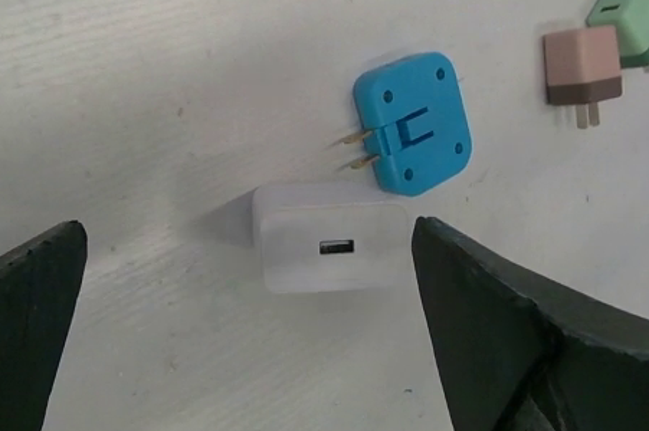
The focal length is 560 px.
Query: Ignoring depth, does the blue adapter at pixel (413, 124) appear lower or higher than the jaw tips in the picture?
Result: Higher.
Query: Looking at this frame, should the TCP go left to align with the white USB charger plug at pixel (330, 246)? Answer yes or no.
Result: No.
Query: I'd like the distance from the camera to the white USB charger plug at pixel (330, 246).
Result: 20.7 cm.
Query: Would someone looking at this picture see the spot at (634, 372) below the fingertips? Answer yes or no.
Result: Yes.
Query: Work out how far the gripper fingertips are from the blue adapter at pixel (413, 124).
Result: 14.7 cm.
